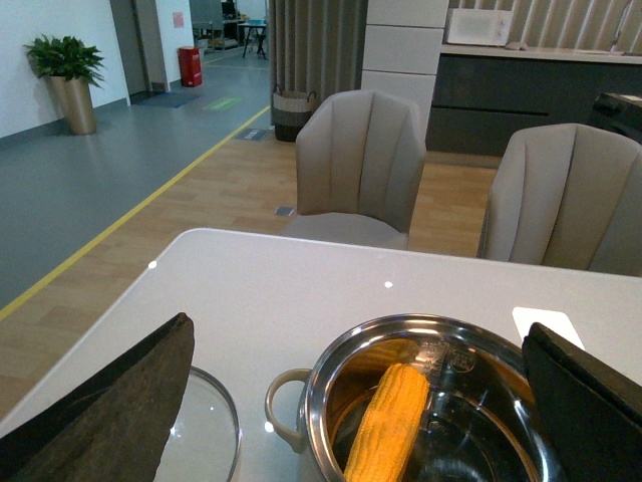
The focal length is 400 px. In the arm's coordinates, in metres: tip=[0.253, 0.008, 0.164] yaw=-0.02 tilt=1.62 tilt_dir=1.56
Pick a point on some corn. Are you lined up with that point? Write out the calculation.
Corn: at (389, 422)
Spot straight below the gripper: below the picture
Error right in the picture: about 0.063 m
Error up in the picture: about 0.171 m
Picture right, in the arm's axes = (cos(yaw), sin(yaw)) = (cos(-0.02), sin(-0.02)) = (1.000, -0.020)
Picture up, in the arm's axes = (-sin(yaw), cos(yaw)) = (0.020, 1.000)
Move = error right * picture right + error up * picture up = 0.063 * (1.000, -0.020) + 0.171 * (0.020, 1.000) = (0.066, 0.170) m
Target = tip + move = (0.253, 0.008) + (0.066, 0.170) = (0.319, 0.178) m
Distance to move = sqrt(0.066^2 + 0.170^2) = 0.182 m
Lined up (within 0.02 m)? 0.182 >= 0.02, so no
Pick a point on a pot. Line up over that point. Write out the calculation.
Pot: at (441, 341)
Spot straight below the gripper: below the picture
Error right in the picture: about 0.123 m
Error up in the picture: about 0.244 m
Picture right, in the arm's axes = (cos(yaw), sin(yaw)) = (cos(-0.02), sin(-0.02)) = (1.000, -0.020)
Picture up, in the arm's axes = (-sin(yaw), cos(yaw)) = (0.020, 1.000)
Move = error right * picture right + error up * picture up = 0.123 * (1.000, -0.020) + 0.244 * (0.020, 1.000) = (0.128, 0.242) m
Target = tip + move = (0.253, 0.008) + (0.128, 0.242) = (0.381, 0.250) m
Distance to move = sqrt(0.128^2 + 0.242^2) = 0.274 m
Already lined up (within 0.02 m)? 0.274 >= 0.02, so no
